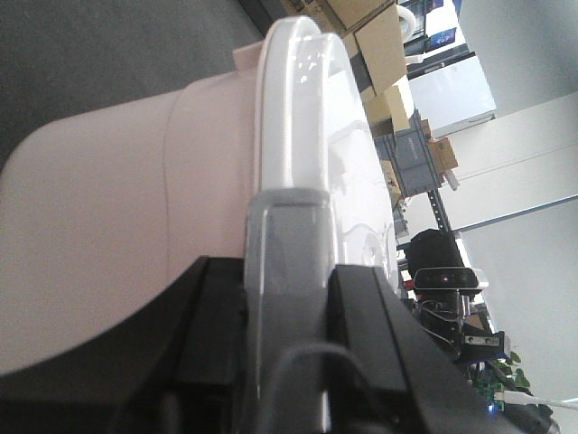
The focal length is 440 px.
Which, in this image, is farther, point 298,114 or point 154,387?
point 298,114

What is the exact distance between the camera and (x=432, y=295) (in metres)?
0.512

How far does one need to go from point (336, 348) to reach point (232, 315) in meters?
0.022

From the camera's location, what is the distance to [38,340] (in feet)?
0.519

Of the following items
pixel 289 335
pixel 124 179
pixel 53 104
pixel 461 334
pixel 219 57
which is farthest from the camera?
pixel 219 57

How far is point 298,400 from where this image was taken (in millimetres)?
93

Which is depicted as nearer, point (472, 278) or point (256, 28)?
point (472, 278)

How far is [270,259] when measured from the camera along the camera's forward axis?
106mm

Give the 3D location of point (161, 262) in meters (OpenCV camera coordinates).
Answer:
(-0.039, 0.021, 0.149)

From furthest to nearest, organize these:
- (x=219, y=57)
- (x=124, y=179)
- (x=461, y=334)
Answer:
(x=219, y=57) > (x=461, y=334) > (x=124, y=179)

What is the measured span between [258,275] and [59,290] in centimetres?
9.4

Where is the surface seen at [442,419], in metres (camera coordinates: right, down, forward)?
(0.023, 0.031, 0.063)

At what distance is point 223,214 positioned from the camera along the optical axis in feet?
0.462

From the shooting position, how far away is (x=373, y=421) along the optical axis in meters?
0.075

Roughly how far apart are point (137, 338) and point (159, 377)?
0.038 ft

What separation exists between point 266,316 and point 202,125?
0.258 feet

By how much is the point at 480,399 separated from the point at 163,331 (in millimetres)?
54

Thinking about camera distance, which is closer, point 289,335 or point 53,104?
point 289,335

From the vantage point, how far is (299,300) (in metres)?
0.103

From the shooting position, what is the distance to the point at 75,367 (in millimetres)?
68

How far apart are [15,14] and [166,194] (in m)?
0.241

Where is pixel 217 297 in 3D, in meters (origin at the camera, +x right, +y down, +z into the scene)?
(-0.013, 0.022, 0.099)

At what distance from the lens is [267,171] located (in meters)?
0.115
